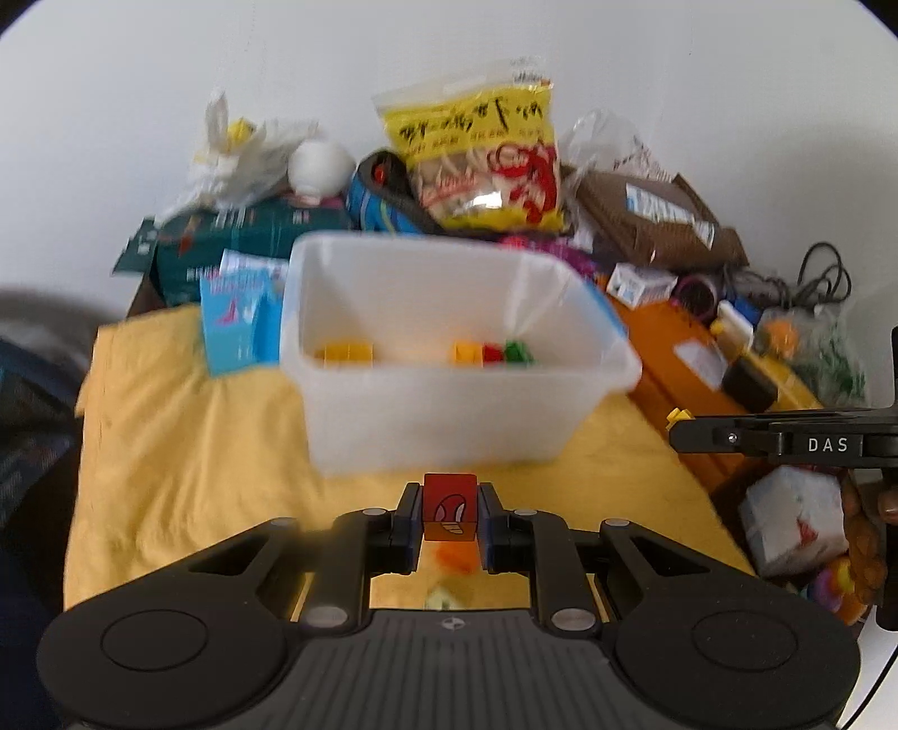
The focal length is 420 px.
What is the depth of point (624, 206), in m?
0.508
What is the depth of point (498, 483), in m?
0.367
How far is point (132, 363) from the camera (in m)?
0.322
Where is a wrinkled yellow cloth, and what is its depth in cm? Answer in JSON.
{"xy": [186, 450], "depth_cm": 30.6}
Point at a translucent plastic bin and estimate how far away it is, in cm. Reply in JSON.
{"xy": [449, 405], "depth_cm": 29.1}
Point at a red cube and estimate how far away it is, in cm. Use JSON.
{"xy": [450, 507], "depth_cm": 13.3}
